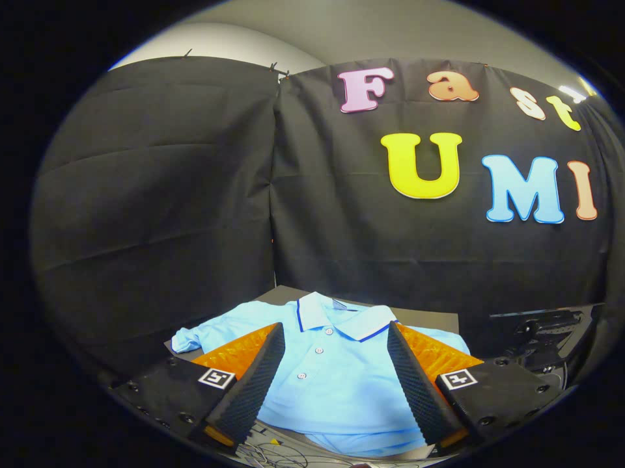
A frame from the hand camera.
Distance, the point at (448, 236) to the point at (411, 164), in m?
0.349 m

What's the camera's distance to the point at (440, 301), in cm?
70.2 cm

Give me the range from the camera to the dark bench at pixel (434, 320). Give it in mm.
266 mm

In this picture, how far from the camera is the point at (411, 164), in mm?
693 mm

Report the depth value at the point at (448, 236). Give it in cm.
66.6 cm

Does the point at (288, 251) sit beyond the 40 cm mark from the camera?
yes

